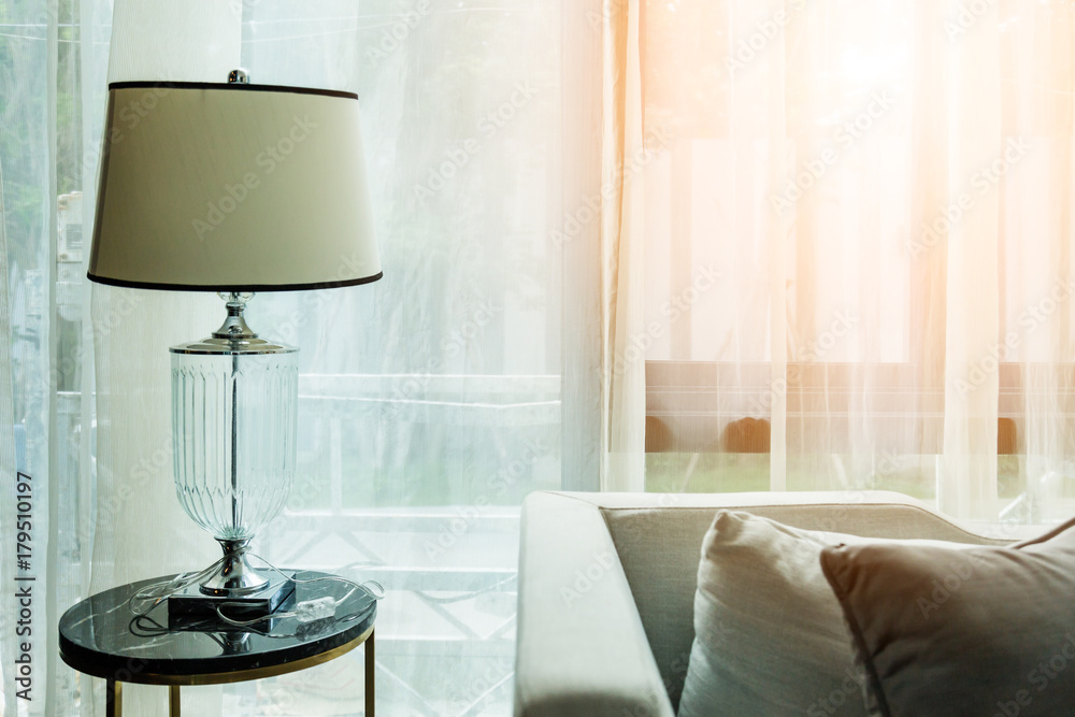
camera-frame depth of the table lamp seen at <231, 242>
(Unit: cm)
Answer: 166.1
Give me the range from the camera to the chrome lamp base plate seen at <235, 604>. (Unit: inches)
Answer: 70.9
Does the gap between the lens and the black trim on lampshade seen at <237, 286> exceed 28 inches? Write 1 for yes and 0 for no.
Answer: 1
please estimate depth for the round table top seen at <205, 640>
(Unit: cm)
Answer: 172.1
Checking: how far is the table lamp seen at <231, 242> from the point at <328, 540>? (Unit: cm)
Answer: 85.3
